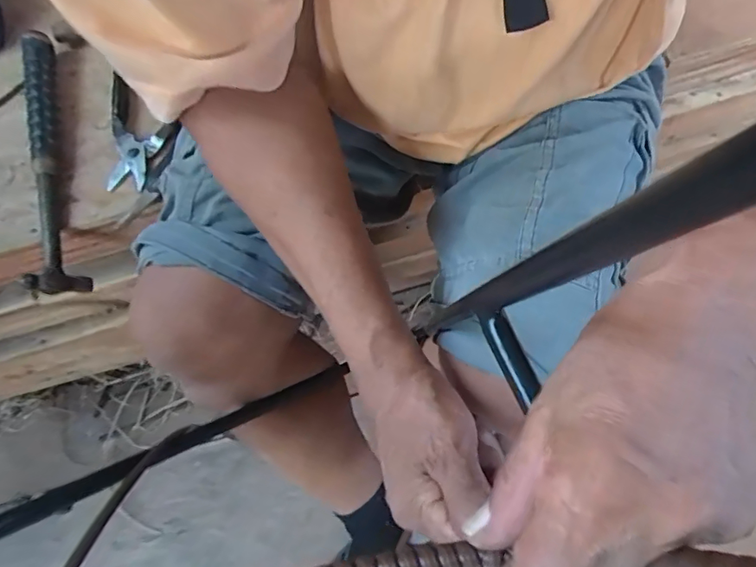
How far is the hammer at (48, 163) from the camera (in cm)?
50.2
